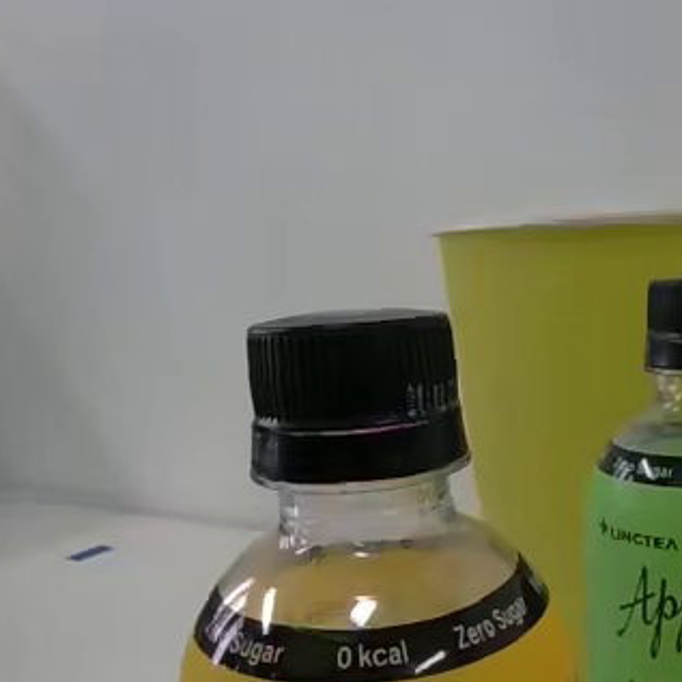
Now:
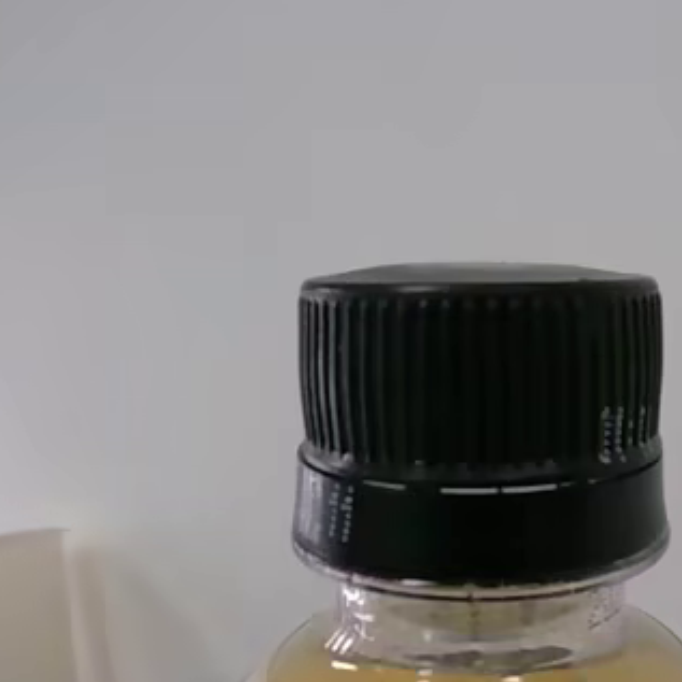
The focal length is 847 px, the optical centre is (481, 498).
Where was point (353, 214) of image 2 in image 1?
out of view
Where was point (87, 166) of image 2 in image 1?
out of view
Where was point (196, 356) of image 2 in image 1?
out of view
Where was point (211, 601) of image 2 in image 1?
[57, 60]
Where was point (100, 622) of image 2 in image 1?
out of view
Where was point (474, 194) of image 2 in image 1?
out of view
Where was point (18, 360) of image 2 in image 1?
out of view
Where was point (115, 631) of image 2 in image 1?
out of view
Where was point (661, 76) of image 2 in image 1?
out of view
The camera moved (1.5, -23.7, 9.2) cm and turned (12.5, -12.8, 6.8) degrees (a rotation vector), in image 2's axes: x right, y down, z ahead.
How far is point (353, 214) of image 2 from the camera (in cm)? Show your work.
Same point in image 1: out of view, so can't triangulate
Depth ≈ 50.2 cm
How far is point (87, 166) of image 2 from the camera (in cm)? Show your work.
Same point in image 1: out of view, so can't triangulate
Depth ≈ 63.9 cm
